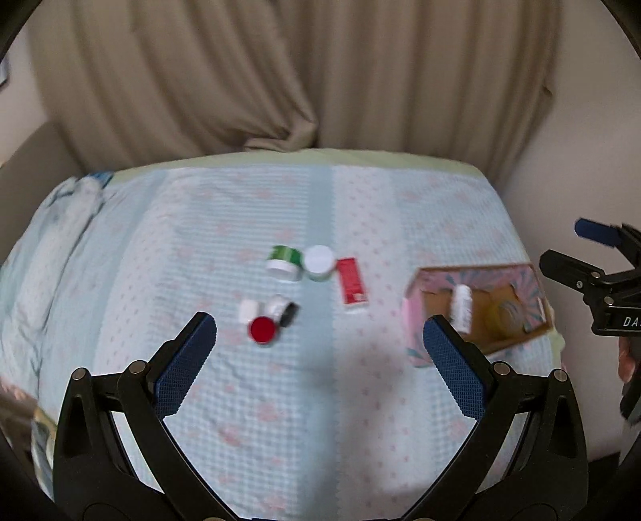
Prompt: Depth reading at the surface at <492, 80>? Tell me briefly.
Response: The depth of the surface at <492, 80> is 48.9 cm.

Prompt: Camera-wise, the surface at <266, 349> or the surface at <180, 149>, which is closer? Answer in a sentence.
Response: Of the surface at <266, 349> and the surface at <180, 149>, the lower depth value goes to the surface at <266, 349>.

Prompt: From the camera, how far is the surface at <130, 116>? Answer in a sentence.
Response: Measured from the camera, the surface at <130, 116> is 59.5 cm away.

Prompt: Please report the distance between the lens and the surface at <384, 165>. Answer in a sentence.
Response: The surface at <384, 165> has a depth from the camera of 77.1 cm.

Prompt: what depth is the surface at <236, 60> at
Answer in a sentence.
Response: In camera coordinates, the surface at <236, 60> has a depth of 49.7 cm.

